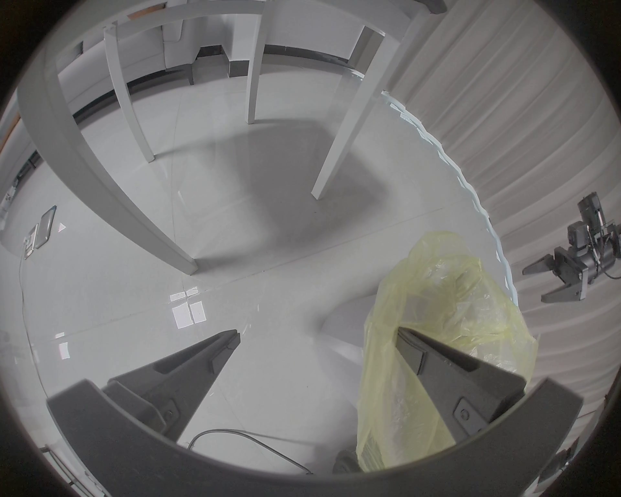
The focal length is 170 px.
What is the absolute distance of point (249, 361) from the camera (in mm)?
256

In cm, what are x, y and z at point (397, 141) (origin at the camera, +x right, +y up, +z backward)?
(44.6, 54.7, -70.1)

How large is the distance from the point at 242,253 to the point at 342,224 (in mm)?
246

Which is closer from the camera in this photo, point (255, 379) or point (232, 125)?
point (255, 379)

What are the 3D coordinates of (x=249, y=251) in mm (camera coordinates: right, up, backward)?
(-124, -4, -328)

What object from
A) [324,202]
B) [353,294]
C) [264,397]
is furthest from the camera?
[324,202]

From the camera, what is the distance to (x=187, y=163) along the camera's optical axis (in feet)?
1.158

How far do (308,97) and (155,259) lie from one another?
888 mm

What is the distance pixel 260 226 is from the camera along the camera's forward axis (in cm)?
35.3

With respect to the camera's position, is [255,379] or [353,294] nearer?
[255,379]

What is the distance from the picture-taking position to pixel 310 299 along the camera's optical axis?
0.329 meters

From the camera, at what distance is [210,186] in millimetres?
350

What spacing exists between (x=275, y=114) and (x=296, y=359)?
752 millimetres

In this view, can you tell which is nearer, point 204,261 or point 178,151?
point 204,261

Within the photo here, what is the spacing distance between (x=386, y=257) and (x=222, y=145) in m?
0.557

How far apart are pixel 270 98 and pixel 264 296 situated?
30.48 inches

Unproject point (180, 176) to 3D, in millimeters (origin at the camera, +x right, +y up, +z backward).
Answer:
(-326, 183, -336)

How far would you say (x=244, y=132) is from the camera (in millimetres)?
441

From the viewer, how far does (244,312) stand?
0.939ft

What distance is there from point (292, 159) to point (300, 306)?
393 millimetres

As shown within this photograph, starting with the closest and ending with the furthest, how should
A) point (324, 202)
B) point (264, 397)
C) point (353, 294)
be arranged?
point (264, 397) → point (353, 294) → point (324, 202)

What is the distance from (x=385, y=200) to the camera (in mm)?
494

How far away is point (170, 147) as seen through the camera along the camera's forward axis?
1.159 ft
